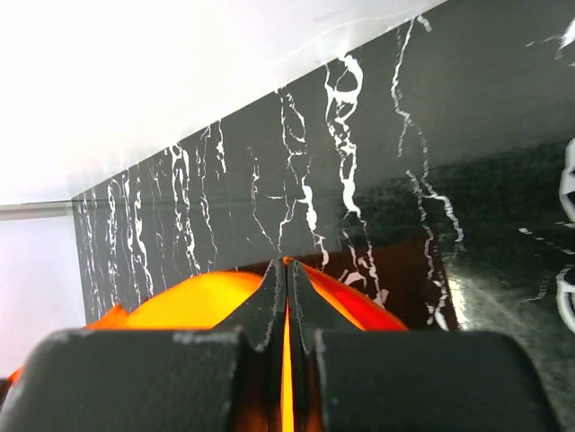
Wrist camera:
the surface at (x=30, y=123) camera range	25.2 cm
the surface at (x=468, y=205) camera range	15.5 cm
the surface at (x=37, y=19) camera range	13.5 cm
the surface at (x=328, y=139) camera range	21.1 cm
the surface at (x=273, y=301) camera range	9.7 cm
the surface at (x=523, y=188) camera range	13.9 cm
